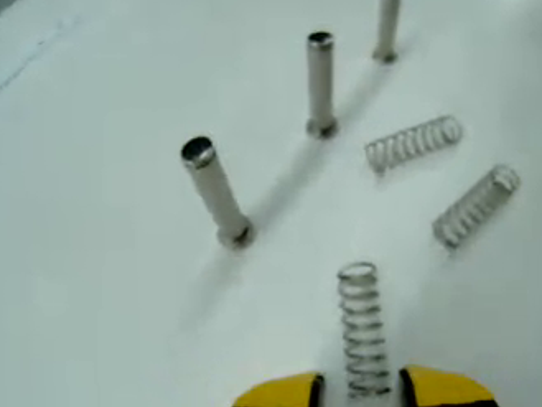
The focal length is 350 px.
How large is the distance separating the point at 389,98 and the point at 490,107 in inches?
2.57

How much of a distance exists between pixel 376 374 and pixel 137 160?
0.167 meters

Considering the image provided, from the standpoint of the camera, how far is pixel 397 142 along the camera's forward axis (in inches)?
6.77

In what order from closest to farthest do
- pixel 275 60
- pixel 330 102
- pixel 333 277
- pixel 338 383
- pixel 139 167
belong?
pixel 338 383 < pixel 333 277 < pixel 330 102 < pixel 139 167 < pixel 275 60

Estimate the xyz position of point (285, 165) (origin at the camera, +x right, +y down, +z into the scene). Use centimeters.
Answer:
(0.7, -1.9, 17.6)

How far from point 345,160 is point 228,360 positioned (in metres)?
0.109

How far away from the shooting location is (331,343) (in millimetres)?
127

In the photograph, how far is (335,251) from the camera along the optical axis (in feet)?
0.482

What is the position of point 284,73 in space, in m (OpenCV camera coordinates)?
(0.006, -0.085, 0.218)

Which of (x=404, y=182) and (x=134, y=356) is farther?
(x=404, y=182)

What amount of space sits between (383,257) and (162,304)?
0.099m

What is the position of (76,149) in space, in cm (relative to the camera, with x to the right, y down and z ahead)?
(-13.7, -3.6, 21.3)

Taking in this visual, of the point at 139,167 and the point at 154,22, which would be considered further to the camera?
the point at 154,22

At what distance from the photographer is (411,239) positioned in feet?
0.471

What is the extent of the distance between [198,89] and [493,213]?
0.192 metres

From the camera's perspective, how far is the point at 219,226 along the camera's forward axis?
144 millimetres

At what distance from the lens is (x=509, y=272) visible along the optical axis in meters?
0.126

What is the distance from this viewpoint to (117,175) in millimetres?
192

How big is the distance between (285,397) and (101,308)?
0.108m

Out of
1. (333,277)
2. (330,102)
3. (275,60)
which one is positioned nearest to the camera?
(333,277)

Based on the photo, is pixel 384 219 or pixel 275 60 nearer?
pixel 384 219

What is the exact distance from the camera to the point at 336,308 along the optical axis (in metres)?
0.134

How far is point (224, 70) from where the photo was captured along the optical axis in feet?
0.753
